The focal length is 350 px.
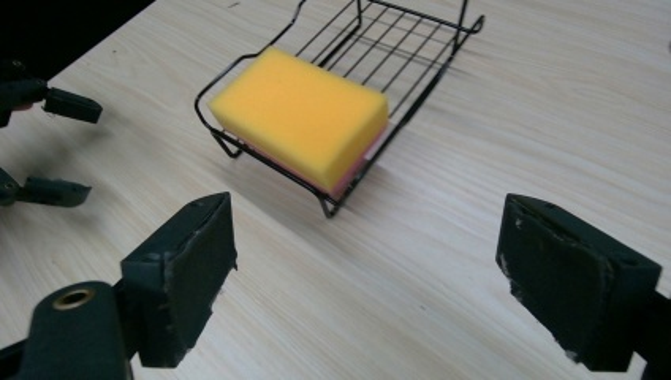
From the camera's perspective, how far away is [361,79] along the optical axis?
0.32 m

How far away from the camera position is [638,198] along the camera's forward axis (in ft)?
0.76

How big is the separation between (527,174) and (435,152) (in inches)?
2.67

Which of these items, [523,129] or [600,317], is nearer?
[600,317]

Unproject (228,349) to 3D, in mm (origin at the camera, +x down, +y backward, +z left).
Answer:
(105, -226, 70)

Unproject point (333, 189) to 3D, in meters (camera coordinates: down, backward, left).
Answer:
(0.000, -0.221, 0.001)

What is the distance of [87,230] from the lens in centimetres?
29.0

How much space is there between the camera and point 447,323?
213 mm

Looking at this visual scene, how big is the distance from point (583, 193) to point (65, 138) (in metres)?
0.46

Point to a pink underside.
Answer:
(369,159)

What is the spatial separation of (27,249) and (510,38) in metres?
0.47

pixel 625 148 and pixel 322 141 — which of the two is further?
pixel 625 148

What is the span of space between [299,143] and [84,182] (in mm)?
233

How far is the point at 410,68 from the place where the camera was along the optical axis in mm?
318

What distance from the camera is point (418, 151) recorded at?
0.904ft

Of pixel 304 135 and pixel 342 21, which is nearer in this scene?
pixel 304 135

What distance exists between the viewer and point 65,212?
30.2 cm

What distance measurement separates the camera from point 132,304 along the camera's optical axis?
0.06 meters
